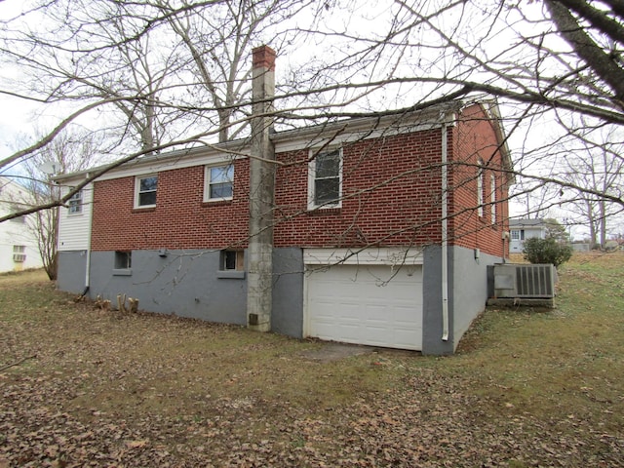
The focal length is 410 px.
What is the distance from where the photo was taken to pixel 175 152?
40.0ft

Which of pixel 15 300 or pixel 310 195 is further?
pixel 15 300

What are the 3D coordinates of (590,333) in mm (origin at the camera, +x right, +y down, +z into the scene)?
(6059, 2175, 8984)

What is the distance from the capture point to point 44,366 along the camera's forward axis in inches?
287

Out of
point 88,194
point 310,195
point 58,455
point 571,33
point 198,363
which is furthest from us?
point 88,194

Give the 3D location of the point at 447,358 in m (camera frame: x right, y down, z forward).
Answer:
(2.67, 2.46, 8.17)

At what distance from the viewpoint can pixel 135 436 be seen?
4863mm

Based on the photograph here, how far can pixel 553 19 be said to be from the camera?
3.85 metres

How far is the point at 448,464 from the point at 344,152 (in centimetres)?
683

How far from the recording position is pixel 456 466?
14.1ft

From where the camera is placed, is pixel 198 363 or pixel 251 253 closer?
pixel 198 363

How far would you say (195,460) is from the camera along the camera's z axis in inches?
173

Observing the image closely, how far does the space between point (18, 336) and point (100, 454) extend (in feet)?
21.5

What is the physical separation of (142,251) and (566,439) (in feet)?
39.4

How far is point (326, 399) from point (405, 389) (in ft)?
4.45

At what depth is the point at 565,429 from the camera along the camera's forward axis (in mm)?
4984

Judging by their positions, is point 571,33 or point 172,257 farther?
point 172,257

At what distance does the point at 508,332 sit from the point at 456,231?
2.85 m

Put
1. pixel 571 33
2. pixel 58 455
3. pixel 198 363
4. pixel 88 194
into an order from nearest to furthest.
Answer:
pixel 571 33 → pixel 58 455 → pixel 198 363 → pixel 88 194

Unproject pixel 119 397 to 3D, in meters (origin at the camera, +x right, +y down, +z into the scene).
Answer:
(-2.81, 2.38, 6.02)

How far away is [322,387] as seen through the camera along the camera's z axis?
6.59m

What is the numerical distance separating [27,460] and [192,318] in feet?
24.8

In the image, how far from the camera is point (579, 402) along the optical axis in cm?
572
